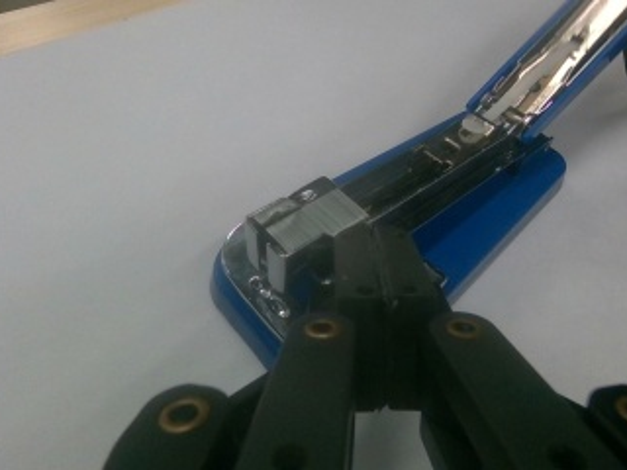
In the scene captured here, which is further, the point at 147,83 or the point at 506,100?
the point at 147,83

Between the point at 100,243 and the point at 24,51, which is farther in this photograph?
the point at 24,51

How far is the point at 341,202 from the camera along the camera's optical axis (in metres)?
0.093

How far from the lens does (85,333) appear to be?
0.397 feet

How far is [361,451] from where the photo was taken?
0.339 ft

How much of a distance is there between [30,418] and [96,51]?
17.9 centimetres

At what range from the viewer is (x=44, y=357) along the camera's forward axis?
11.7 centimetres

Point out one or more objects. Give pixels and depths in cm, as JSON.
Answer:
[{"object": "shiny metal staple channel", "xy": [461, 161], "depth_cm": 12.7}]

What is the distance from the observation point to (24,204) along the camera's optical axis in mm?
151

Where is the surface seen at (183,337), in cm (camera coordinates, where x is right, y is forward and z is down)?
(-3.7, 12.1, 2.9)

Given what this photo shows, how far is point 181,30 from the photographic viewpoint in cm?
23.2

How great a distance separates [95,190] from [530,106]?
6.10 inches

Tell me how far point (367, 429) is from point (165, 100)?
159mm

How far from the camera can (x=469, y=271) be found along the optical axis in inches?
5.02

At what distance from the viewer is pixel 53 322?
0.123 metres

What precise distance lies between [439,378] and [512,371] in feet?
0.035

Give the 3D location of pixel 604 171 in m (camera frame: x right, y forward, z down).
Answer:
(0.120, 0.170, -0.026)

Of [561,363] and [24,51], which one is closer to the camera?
[561,363]
